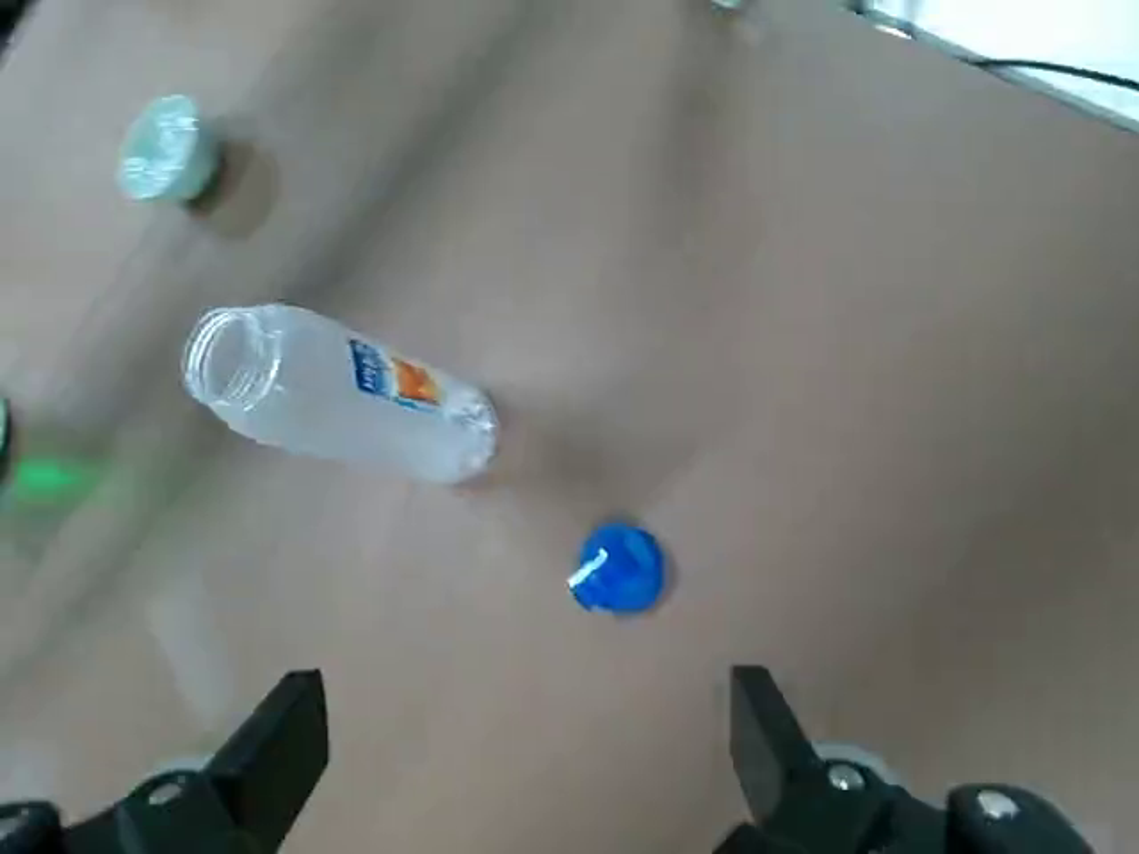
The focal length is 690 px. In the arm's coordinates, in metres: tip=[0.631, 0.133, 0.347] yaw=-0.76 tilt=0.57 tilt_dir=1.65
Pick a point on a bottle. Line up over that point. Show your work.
Bottle: pixel (294, 381)
Where the gripper would land: (782, 626)
Offset right in the picture ~ -0.229 m
Offset up in the picture ~ 0.142 m
Picture right, in the arm's axes = (cos(yaw), sin(yaw)) = (cos(-0.76), sin(-0.76)) = (0.725, -0.689)
Picture up, in the arm's axes = (-sin(yaw), cos(yaw)) = (0.689, 0.725)
Move = offset right * picture right + offset up * picture up = -0.229 * (0.725, -0.689) + 0.142 * (0.689, 0.725) = (-0.068, 0.261) m
Goal = tip + move = (0.631, 0.133) + (-0.068, 0.261) = (0.563, 0.394) m
Length of the move = sqrt((-0.068)**2 + 0.261**2) = 0.270 m
Lined up to begin with (within 0.02 m)? 0.270 >= 0.02, so no
